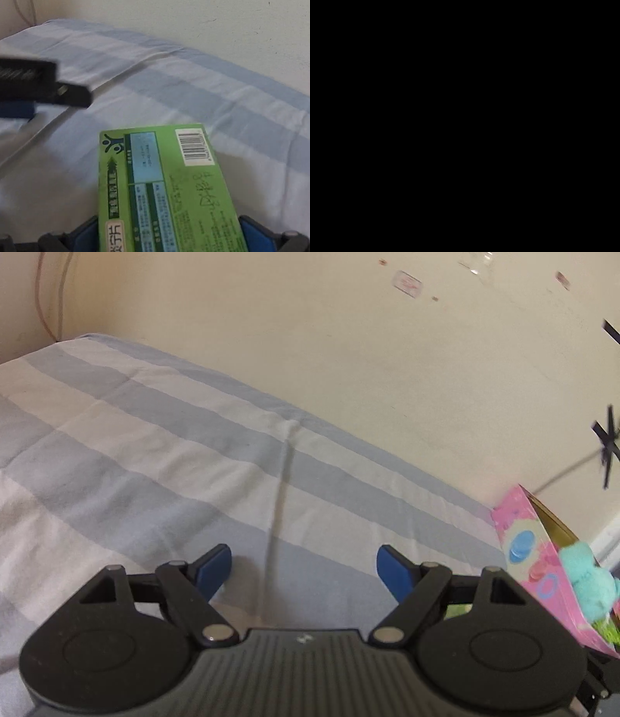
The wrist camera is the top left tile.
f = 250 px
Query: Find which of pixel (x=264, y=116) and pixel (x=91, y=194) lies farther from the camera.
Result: pixel (x=264, y=116)
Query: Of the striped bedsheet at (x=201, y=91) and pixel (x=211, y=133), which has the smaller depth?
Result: pixel (x=211, y=133)
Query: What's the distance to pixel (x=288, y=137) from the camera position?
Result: approx. 7.2 inches
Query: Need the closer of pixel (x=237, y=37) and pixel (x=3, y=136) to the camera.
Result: pixel (x=3, y=136)
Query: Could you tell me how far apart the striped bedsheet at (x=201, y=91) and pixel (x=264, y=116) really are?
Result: approx. 2.4 inches
